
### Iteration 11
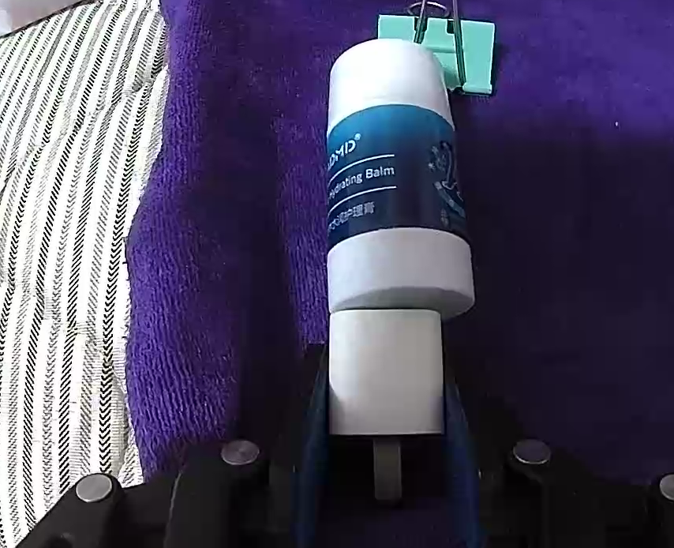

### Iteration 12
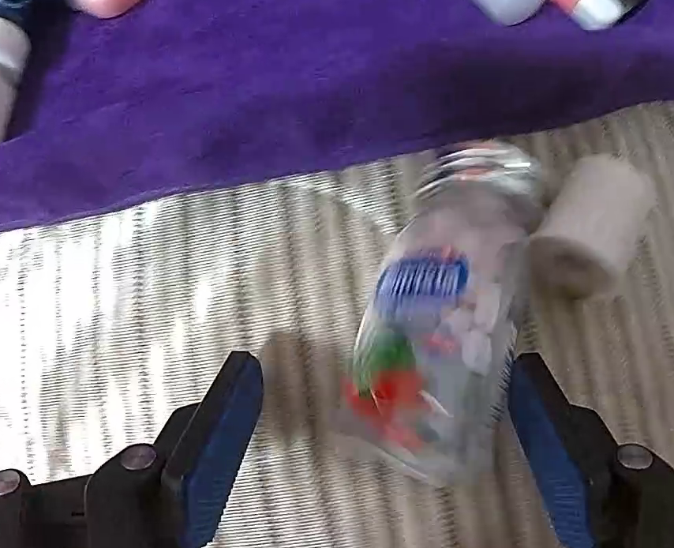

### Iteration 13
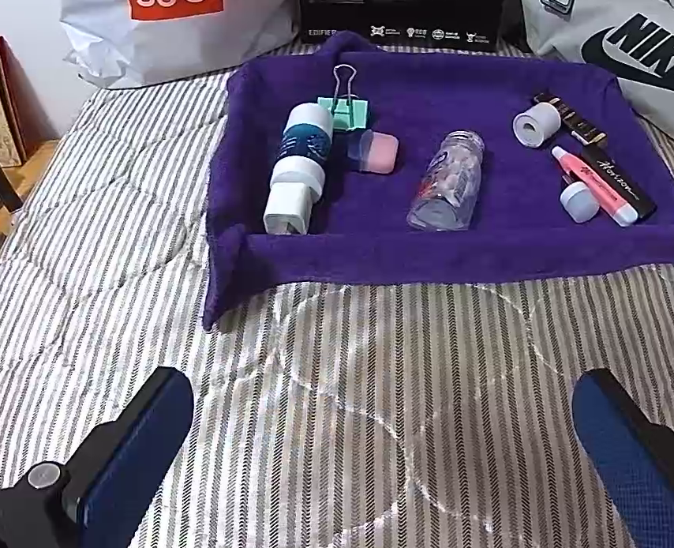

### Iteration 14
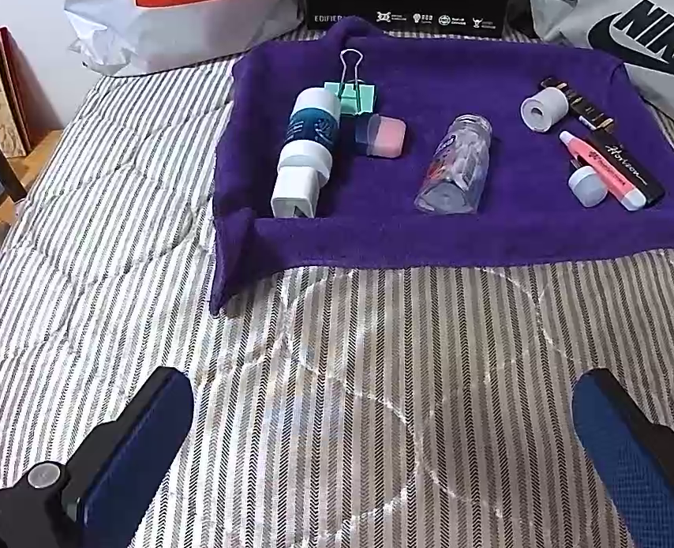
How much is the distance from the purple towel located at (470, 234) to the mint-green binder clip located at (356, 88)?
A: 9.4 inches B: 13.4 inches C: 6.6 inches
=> C
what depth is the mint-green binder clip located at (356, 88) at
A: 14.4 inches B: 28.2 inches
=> A
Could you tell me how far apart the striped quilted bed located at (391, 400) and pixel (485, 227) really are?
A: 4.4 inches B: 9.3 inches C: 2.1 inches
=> A
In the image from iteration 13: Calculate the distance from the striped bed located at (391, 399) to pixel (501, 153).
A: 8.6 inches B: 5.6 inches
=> A
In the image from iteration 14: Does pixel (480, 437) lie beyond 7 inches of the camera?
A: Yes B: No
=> A
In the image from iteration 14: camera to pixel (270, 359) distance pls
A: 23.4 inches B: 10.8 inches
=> B
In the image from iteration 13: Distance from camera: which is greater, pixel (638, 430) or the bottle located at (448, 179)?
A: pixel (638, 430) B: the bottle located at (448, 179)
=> B
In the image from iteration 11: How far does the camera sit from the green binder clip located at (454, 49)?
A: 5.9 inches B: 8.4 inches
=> A
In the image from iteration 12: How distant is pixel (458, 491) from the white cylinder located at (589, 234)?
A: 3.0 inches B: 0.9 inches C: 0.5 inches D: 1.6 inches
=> A
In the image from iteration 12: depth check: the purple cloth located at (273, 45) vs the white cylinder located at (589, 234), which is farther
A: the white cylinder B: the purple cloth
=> B
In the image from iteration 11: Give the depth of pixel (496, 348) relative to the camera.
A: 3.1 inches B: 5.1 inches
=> B
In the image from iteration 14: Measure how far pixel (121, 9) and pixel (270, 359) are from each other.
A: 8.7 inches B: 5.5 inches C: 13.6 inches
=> C
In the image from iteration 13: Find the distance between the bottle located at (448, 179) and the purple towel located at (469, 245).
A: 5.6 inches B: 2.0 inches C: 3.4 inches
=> B
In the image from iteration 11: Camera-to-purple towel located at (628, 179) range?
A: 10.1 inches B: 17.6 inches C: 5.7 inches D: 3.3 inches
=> C
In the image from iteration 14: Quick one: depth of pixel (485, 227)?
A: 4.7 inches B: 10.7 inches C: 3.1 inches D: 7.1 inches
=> B
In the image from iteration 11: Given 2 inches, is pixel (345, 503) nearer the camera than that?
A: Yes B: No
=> B
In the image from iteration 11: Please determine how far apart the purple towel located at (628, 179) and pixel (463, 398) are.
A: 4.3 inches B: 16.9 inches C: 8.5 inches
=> A
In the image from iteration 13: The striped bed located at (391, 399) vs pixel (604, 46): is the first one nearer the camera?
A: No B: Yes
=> B
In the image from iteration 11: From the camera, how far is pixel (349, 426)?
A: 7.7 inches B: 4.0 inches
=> B
